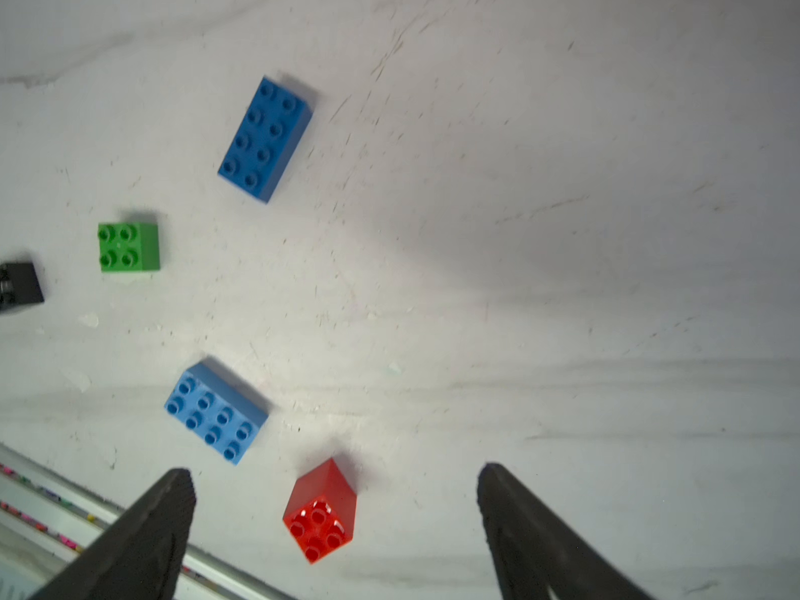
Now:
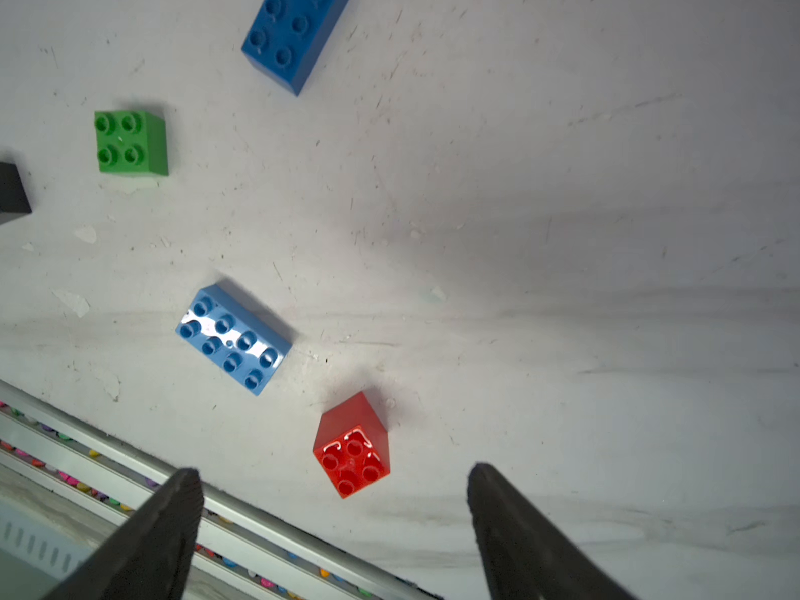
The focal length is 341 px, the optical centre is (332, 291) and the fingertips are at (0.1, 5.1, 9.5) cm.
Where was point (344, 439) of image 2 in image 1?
[311, 507]
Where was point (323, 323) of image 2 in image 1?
[295, 396]
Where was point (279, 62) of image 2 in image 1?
[248, 184]
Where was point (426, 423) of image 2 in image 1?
[392, 487]
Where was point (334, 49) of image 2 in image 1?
[296, 165]
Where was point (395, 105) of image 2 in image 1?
[348, 209]
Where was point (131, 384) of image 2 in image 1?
[126, 452]
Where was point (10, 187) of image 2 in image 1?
[27, 283]
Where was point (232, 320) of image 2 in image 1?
[213, 397]
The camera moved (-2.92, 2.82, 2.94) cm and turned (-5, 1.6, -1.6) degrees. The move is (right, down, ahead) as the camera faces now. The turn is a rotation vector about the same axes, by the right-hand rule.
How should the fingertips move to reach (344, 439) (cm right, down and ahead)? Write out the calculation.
Match in image 1: (311, 507)
Lens distortion: small
Corrected for the turn = (311, 507) rotated by (5, -1.6, 1.6) degrees = (297, 467)
Parallax in x = 297 − 344 = -47 px
Pixels from centre = 297 − 332 = -35 px
Depth = (focal length × move right − pixels from centre × move ahead) ÷ parallax = (341 × (-2.92) − (-35) × 2.94) ÷ (-47) = (-995.72 − (-102.9)) ÷ (-47) = -892.82 ÷ (-47) = 19.0 cm
Right of the camera ≈ 0.7 cm
Down from the camera ≈ 7.7 cm
Offset = (right, down, depth) − fingertips = (0.7, 7.7, 19.0) − (0.1, 5.1, 9.5) = (0.6, 2.6, 9.5) cm
Between the fingers? no
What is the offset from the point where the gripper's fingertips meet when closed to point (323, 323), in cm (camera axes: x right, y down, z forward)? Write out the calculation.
Match in image 1: (295, 396)
Lens distortion: small, but non-square pixels can throw off triangulation
Depth ≈ 21.8 cm
Right of the camera = (x − centre x) × depth ÷ focal length = (323 − 332) × 21.8 ÷ 341 = -0.6 cm
Down from the camera = (y − centre y) × depth ÷ focal length = (323 − 291) × 21.8 ÷ 341 = 2.0 cm
Offset = (right, down, depth) − fingertips = (-0.6, 2.0, 21.8) − (0.1, 5.1, 9.5) = (-0.7, -3.1, 12.3) cm
Between the fingers? no
